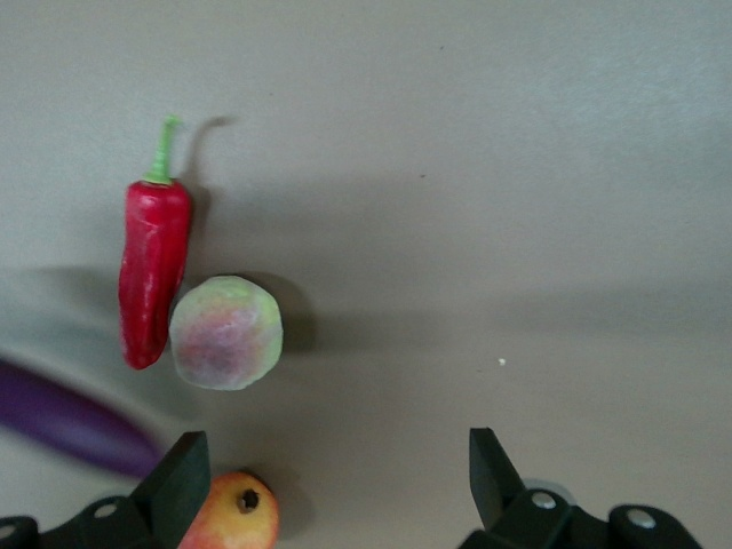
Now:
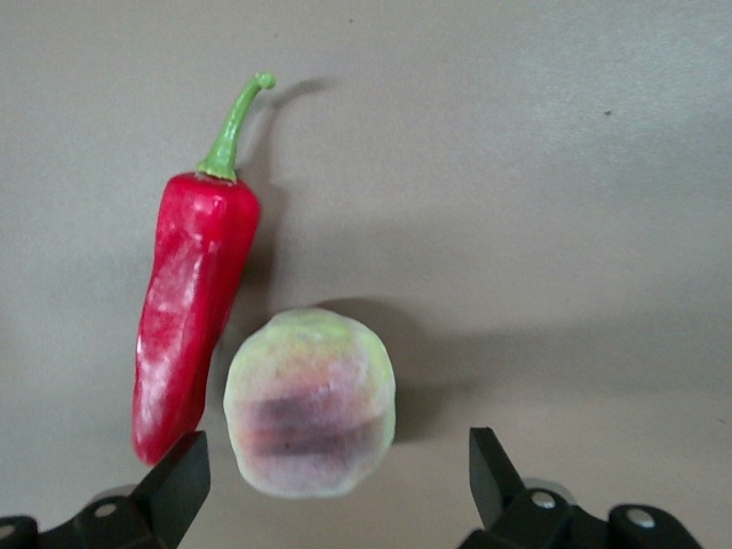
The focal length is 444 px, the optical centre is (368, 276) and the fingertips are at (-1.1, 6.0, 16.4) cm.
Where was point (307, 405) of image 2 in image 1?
[216, 334]
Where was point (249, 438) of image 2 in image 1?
[182, 350]
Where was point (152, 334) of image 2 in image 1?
[126, 285]
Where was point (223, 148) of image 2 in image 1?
[158, 164]
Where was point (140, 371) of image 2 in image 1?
[119, 308]
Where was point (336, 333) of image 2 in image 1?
[242, 293]
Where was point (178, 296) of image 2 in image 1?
[141, 262]
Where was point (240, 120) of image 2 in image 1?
[167, 145]
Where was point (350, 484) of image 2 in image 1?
[240, 382]
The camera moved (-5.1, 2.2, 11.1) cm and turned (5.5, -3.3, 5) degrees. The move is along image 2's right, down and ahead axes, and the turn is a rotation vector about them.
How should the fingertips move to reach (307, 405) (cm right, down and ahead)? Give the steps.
Same point in image 1: (216, 334)
Lens distortion: small
With the camera's turn undone = (216, 334) rotated by (-5.5, 3.3, -5) degrees = (249, 389)
Shift in x = 249 - 307 = -58 px
Pixels from centre = 249 - 368 = -119 px
Depth = (focal length · move right - pixels from centre · move ahead) / shift = (444 · (-5.1) - (-119) · 11.1) / (-58) = (-2264.4 - (-1320.9)) / (-58) = -943.5 / (-58) = 16.3 cm
Right of the camera = (x - centre x) · depth / focal length = (307 - 368) · 16.3 / 444 = -2.2 cm
Down from the camera = (y - centre y) · depth / focal length = (405 - 276) · 16.3 / 444 = 4.7 cm
Offset = (right, down, depth) - fingertips = (-2.2, 4.7, 16.3) - (-1.1, 6.0, 16.4) = (-1.1, -1.3, -0.1) cm
Is that point where the fingertips would close? maybe
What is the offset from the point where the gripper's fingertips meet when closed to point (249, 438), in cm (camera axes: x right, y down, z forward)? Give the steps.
Same point in image 1: (182, 350)
Lens distortion: small, but the parallax is too slight for a reliable depth
Depth by eye ≈ 16.2 cm
Right of the camera = (x - centre x) · depth / focal length = (249 - 368) · 16.2 / 444 = -4.3 cm
Down from the camera = (y - centre y) · depth / focal length = (438 - 276) · 16.2 / 444 = 5.9 cm
Offset = (right, down, depth) - fingertips = (-4.3, 5.9, 16.2) - (-1.1, 6.0, 16.4) = (-3.2, -0.1, -0.2) cm
Is that point where the fingertips would close? maybe
